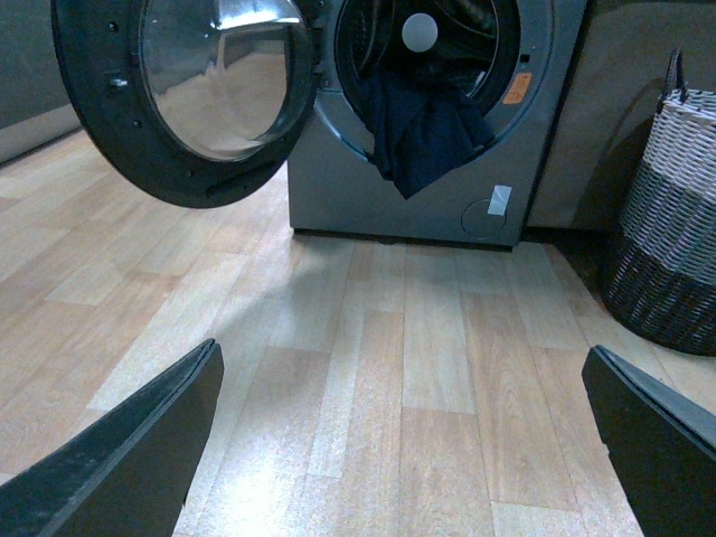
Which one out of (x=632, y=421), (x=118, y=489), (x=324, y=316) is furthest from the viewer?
(x=324, y=316)

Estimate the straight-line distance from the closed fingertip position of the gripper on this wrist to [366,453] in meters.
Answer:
0.64

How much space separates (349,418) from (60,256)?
2.697 ft

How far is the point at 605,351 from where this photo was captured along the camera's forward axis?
0.308 feet

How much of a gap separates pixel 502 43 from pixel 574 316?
1.993 ft

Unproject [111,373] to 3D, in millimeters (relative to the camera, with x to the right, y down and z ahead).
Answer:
(-438, 175, 788)

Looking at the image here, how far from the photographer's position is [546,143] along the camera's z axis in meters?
1.01

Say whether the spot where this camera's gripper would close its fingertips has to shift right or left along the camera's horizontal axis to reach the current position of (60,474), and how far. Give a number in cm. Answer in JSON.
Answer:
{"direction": "left", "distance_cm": 5.2}

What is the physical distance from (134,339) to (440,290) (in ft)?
2.17

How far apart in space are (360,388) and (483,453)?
0.756ft

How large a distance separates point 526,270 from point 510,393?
1.422 feet

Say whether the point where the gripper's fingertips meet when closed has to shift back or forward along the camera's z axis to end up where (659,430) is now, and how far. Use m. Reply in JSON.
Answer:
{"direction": "back", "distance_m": 0.023}

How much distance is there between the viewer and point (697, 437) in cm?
7.2

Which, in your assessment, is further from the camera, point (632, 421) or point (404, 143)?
point (404, 143)

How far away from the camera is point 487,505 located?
62.6 cm

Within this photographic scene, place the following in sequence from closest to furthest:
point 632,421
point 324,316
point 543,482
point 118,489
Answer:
1. point 118,489
2. point 632,421
3. point 543,482
4. point 324,316

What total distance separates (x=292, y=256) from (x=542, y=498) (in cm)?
74.3

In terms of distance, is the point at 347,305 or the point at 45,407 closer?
the point at 45,407

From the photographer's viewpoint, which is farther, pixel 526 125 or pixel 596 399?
pixel 526 125

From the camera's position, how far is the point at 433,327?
0.95 metres

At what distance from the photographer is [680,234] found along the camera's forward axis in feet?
2.76

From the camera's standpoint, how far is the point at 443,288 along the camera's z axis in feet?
3.48

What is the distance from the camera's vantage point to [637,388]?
0.276ft

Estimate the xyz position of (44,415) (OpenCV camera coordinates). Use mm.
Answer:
(-499, 224, 704)

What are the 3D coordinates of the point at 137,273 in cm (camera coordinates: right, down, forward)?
(-51.0, -0.3, 102.7)

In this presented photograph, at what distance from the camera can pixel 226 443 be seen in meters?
0.69

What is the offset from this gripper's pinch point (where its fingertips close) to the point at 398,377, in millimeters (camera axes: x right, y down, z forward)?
(66, 172, 726)
